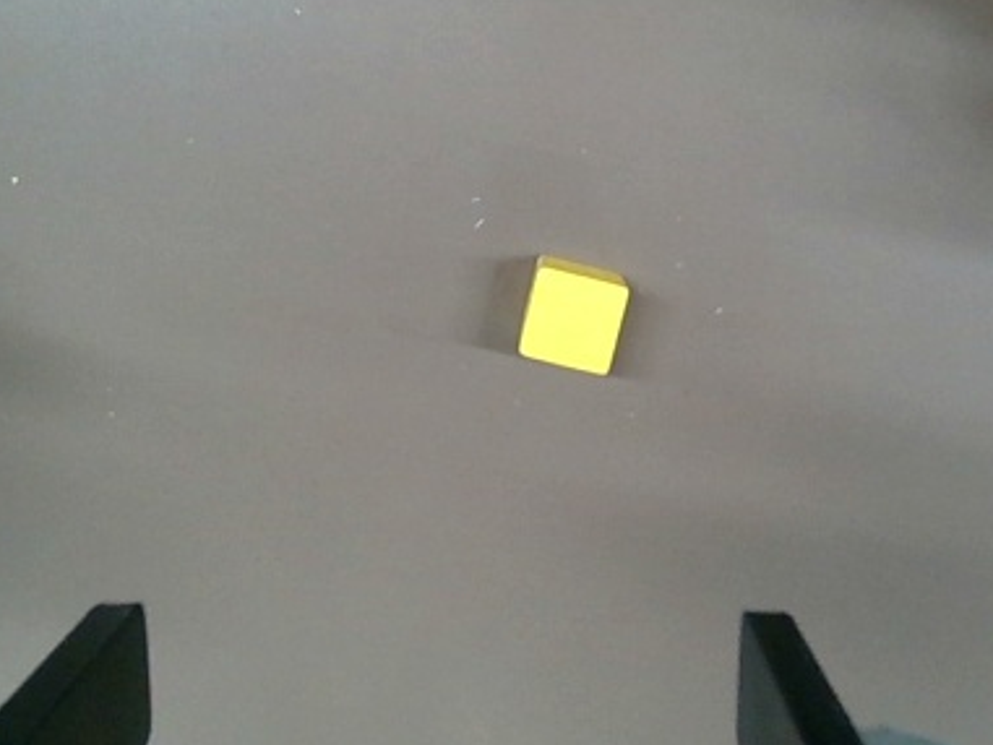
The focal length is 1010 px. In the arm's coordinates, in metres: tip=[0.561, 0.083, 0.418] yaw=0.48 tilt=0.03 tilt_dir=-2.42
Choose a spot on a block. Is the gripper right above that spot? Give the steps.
Block: pixel (574, 319)
Going straight down, the gripper lands at: (512, 283)
Gap right in the picture ≈ 0.034 m
Gap up in the picture ≈ -0.013 m
Picture right, in the arm's axes = (cos(yaw), sin(yaw)) = (cos(0.48), sin(0.48)) = (0.887, 0.462)
Picture up, in the arm's axes = (-sin(yaw), cos(yaw)) = (-0.462, 0.887)
Move = gap right · picture right + gap up · picture up = 0.034 · (0.887, 0.462) + (-0.013) · (-0.462, 0.887) = (0.036, 0.004) m
Target = tip + move = (0.561, 0.083) + (0.036, 0.004) = (0.597, 0.087) m
Distance to move = √(0.036² + 0.004²) = 0.036 m
Lined up (within 0.02 m)? 0.036 ≥ 0.02, so no
